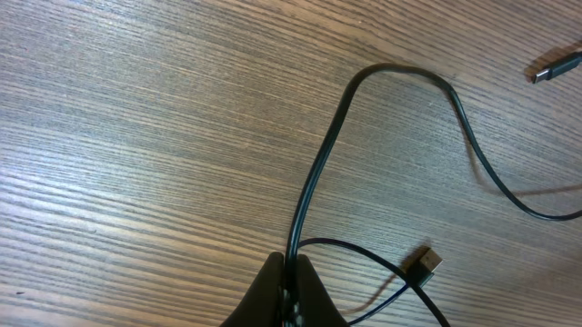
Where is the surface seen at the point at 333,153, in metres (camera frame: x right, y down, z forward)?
(0.026, -0.006, 0.181)

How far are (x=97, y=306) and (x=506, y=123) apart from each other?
303mm

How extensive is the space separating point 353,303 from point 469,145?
146 mm

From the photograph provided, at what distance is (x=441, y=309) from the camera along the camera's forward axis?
9.69 inches

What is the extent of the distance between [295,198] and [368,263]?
0.080 meters

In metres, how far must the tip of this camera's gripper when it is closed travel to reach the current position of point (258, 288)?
0.028

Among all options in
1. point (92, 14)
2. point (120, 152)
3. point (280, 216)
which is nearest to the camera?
point (92, 14)

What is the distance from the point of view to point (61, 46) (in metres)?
0.144

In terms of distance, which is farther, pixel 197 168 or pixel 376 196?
pixel 376 196

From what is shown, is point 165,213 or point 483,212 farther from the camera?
point 483,212

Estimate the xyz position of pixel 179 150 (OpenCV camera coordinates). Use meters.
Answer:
(-0.065, -0.008, 0.170)

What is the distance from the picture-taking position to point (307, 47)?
0.513 feet

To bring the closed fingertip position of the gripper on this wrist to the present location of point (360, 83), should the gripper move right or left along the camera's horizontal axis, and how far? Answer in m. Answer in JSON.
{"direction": "right", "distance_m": 0.040}

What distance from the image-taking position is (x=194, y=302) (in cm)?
21.6

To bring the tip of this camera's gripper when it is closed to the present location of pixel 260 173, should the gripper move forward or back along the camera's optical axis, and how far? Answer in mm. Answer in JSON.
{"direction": "forward", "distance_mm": 86}

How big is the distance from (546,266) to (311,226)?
0.204 meters

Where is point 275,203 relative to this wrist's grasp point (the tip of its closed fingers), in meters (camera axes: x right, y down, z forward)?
(-0.009, -0.008, 0.095)

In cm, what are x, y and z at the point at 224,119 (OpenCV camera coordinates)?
(-3.8, -2.5, 16.6)

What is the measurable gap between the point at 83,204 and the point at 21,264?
6.4 centimetres

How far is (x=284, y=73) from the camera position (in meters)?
0.160

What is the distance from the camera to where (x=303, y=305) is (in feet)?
0.202

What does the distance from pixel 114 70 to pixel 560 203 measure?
307 millimetres

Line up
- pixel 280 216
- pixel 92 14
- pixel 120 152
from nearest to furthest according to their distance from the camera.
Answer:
1. pixel 92 14
2. pixel 120 152
3. pixel 280 216

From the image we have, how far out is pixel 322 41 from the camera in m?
0.156

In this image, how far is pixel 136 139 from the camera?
0.165 metres

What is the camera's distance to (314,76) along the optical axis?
162 millimetres
